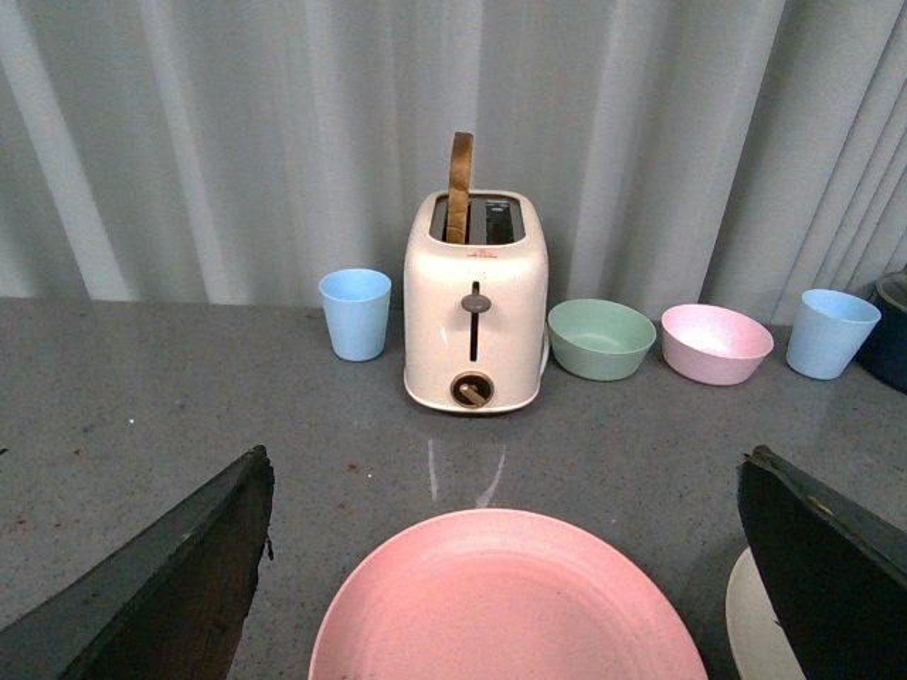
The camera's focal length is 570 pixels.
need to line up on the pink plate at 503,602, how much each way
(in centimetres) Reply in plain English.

Jog 2.7 centimetres right and 27.9 centimetres down.

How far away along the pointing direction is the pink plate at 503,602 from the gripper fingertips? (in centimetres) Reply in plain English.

Approx. 17.3 centimetres.

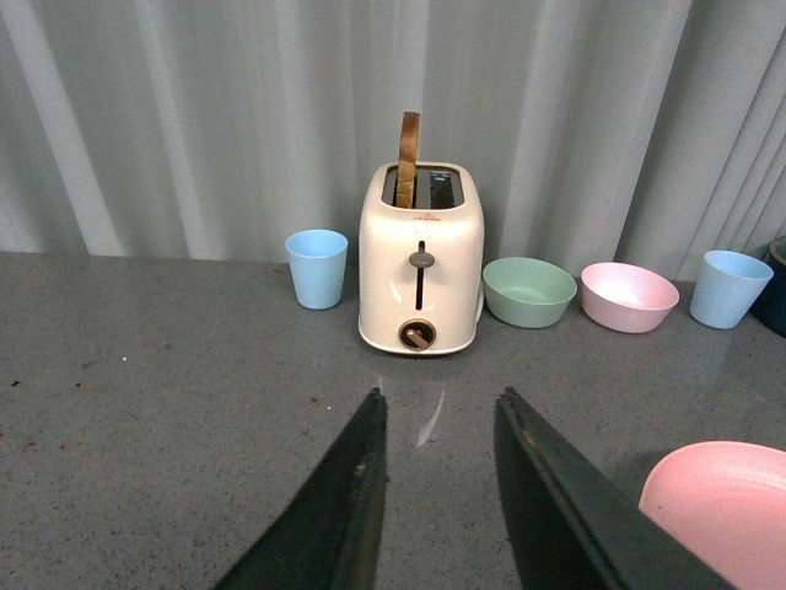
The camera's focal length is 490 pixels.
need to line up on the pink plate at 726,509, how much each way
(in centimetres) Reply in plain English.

Jog 26.4 centimetres right and 27.5 centimetres down.

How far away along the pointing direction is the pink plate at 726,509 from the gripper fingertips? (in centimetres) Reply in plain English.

Approx. 18.1 centimetres.

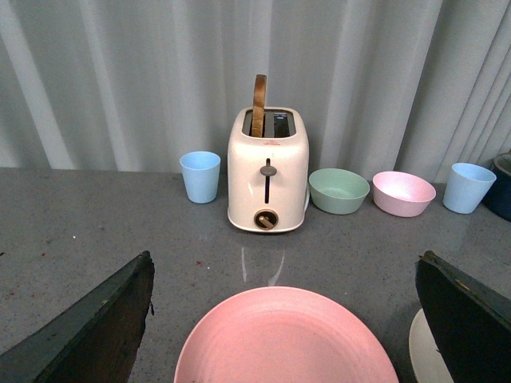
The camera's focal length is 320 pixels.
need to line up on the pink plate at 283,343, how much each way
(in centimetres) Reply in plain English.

Jog 2.5 centimetres right and 28.0 centimetres down.

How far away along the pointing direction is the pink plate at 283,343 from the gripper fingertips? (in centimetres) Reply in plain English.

Approx. 16.8 centimetres.

